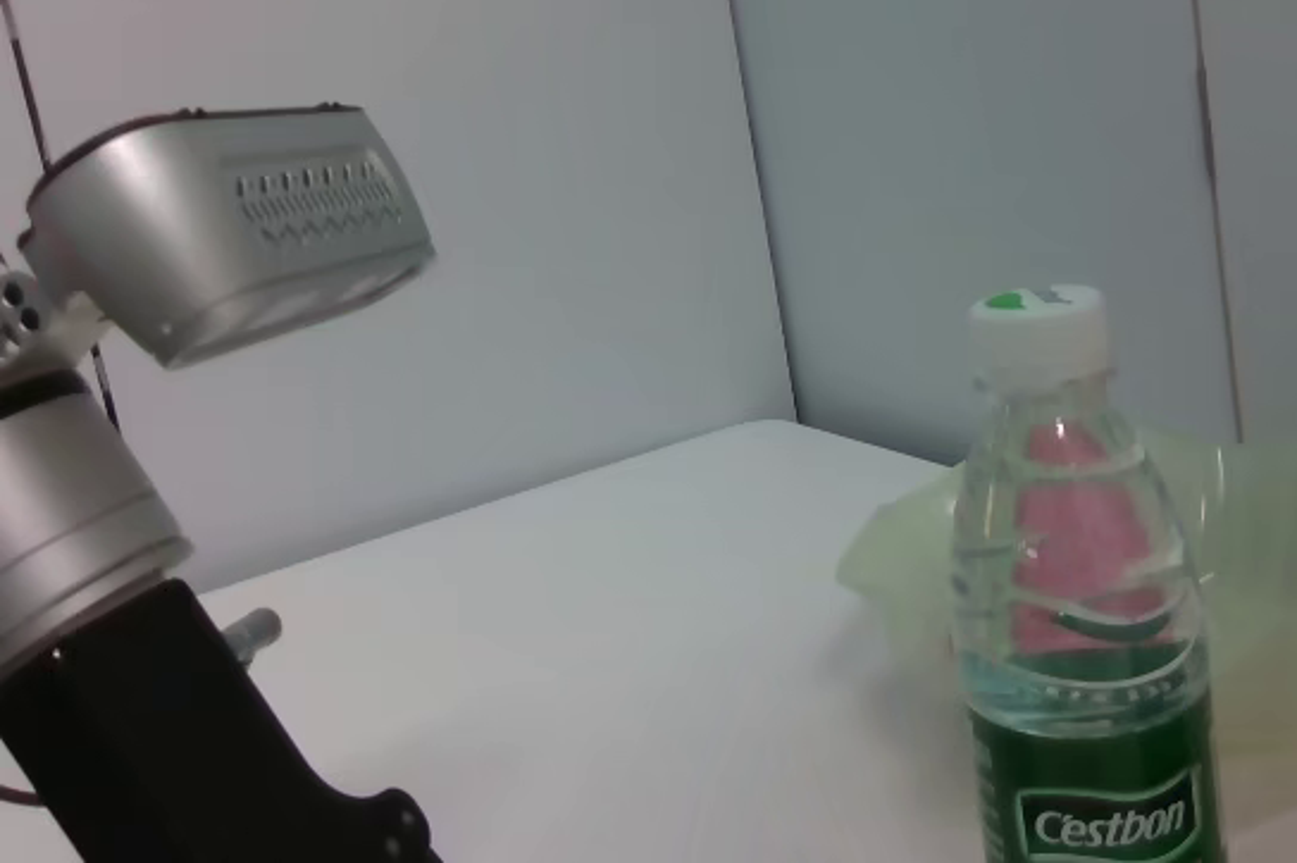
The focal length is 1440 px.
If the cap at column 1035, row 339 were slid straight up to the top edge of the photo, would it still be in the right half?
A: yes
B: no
A
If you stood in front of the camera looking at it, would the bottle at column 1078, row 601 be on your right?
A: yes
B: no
B
